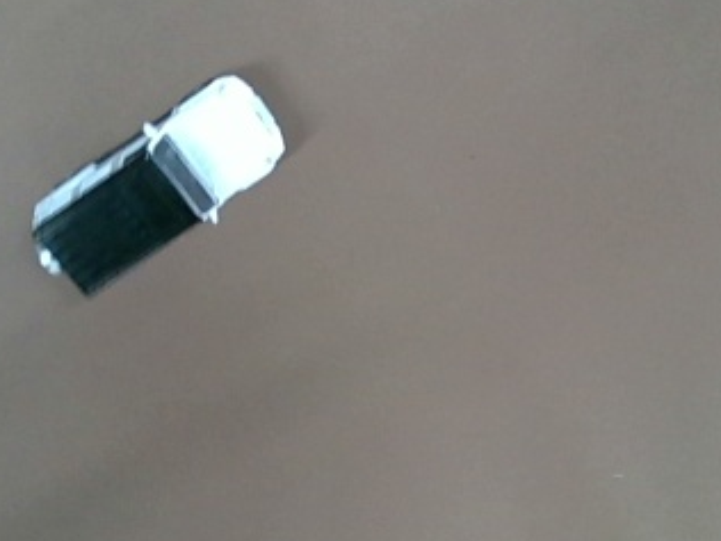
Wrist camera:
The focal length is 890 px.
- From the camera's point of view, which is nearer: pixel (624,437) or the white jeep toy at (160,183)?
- The white jeep toy at (160,183).
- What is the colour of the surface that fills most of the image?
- The surface is brown.
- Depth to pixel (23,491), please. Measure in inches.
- 21 inches.
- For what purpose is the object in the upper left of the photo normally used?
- Playing or display
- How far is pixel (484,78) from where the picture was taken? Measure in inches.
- 18 inches.
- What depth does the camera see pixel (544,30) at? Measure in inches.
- 18 inches.
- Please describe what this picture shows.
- The picture shows a white toy vehicle with a black roof, seen from above, resting on a plain brown surface.
